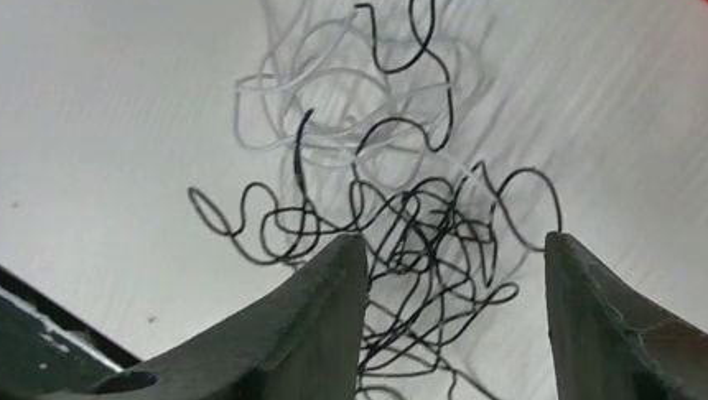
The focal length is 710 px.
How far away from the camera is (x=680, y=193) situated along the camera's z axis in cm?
23.0

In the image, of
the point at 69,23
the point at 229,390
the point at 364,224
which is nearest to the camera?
the point at 229,390

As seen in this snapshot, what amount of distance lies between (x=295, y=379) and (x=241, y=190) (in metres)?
0.214

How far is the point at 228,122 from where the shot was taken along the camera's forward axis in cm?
28.7

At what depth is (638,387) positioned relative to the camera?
6.8 centimetres

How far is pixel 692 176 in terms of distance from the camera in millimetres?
227

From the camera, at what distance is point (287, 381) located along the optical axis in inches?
3.18

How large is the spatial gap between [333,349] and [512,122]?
159 mm

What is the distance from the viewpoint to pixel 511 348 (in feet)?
0.887

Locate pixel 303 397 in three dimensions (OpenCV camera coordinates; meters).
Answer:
(-0.006, 0.023, 0.088)

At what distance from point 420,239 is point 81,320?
16.9 centimetres

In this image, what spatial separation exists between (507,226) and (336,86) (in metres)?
0.082

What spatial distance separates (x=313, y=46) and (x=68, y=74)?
11.0 cm

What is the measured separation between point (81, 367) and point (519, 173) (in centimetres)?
22.7

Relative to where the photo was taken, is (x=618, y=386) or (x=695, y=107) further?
(x=695, y=107)

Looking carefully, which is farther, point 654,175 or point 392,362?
point 392,362

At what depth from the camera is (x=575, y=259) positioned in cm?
11.8

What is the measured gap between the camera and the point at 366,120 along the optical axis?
265 millimetres

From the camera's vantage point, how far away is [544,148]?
243 mm

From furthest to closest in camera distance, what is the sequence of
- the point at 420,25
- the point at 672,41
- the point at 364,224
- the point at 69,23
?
the point at 69,23
the point at 364,224
the point at 420,25
the point at 672,41

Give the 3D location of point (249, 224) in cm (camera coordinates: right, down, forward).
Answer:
(-4.1, 1.0, 29.7)

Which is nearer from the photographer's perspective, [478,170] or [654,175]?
[654,175]

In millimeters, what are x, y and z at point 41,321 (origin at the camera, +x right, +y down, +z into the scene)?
(-140, 55, 352)
